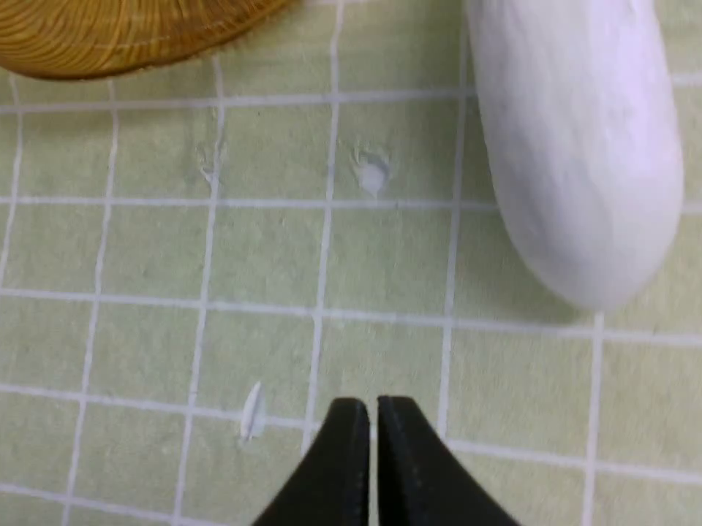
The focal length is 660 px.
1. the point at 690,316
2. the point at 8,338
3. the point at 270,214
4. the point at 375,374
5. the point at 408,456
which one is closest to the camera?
the point at 408,456

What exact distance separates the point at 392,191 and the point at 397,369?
64 millimetres

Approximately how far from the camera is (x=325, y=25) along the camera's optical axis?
0.849 ft

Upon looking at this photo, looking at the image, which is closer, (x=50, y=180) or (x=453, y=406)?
(x=453, y=406)

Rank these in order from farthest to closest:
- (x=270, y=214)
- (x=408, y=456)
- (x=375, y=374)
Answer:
(x=270, y=214) > (x=375, y=374) > (x=408, y=456)

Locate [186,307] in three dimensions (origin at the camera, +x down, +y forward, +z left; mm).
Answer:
(17, 260, 65)

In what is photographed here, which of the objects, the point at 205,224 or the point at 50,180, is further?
the point at 50,180

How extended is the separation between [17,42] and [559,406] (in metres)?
0.25

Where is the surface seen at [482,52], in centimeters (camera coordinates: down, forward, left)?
(-6.2, 19.7, -3.9)

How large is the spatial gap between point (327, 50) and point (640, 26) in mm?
117

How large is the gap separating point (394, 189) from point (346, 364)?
0.07 meters

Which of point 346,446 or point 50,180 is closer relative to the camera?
point 346,446

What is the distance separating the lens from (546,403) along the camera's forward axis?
218 millimetres

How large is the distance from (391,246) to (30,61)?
157mm

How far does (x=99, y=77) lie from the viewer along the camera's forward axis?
0.854 feet

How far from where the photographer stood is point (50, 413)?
270 millimetres

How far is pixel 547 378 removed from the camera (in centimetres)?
21.8

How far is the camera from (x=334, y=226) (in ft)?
0.81

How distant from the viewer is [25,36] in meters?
0.27

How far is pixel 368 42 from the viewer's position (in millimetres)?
253

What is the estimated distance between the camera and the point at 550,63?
0.18m

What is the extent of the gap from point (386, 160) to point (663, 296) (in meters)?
0.10

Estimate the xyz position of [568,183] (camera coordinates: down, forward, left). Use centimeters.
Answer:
(-2.2, 18.2, -5.9)
